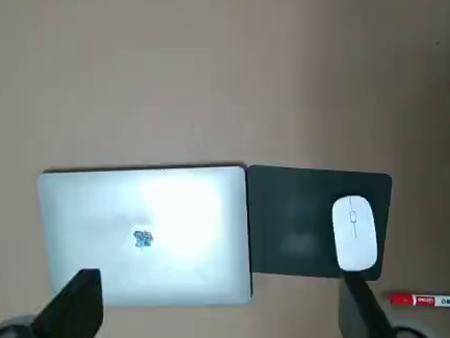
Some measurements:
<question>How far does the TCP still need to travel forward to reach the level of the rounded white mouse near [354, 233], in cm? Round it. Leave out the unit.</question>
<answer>40</answer>
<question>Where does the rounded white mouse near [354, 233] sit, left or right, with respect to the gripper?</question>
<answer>right</answer>
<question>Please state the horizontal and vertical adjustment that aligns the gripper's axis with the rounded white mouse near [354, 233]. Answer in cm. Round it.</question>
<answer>16 to the right; 12 down</answer>
